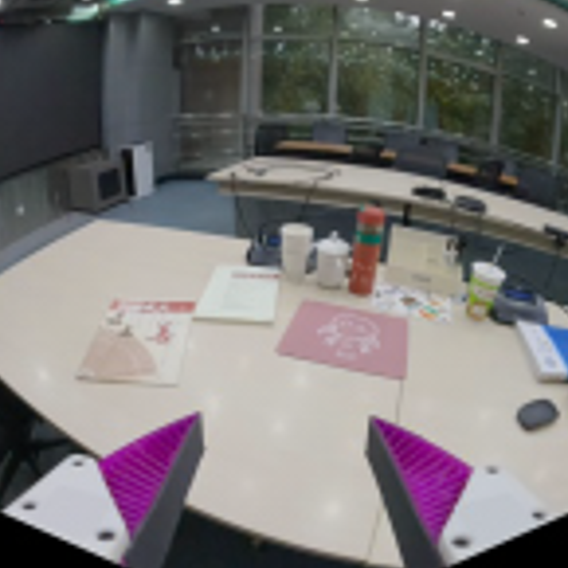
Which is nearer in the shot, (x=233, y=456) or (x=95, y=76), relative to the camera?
(x=233, y=456)

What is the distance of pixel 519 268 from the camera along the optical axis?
246.5cm

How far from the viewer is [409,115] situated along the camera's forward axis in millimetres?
4591

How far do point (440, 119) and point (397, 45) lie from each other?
1.368 m

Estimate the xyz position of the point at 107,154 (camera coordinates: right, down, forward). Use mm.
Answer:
(-2516, -1862, 4186)

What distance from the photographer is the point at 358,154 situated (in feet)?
9.390

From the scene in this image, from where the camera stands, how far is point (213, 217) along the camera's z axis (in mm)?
3637

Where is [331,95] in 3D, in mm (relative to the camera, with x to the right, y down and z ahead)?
(717, -2905, 4693)

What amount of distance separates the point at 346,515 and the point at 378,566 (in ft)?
0.297

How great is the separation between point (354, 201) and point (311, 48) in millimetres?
3986

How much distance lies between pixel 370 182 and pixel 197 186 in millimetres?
3466

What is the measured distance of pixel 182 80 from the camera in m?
4.923

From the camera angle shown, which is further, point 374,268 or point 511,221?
point 511,221

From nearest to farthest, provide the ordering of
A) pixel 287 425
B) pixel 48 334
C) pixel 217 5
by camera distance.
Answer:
pixel 287 425 < pixel 48 334 < pixel 217 5

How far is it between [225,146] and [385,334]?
532.7cm

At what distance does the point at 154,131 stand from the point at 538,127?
6.272 metres

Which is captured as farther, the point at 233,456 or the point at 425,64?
the point at 425,64

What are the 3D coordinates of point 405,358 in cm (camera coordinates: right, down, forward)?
(24.7, 15.0, 65.6)

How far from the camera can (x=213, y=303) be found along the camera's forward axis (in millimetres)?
798

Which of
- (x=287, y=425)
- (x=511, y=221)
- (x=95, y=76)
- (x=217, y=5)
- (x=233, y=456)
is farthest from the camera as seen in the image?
(x=217, y=5)

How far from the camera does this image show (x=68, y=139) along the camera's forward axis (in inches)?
136.80

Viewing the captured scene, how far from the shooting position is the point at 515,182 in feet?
10.136

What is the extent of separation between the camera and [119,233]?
1.246 meters
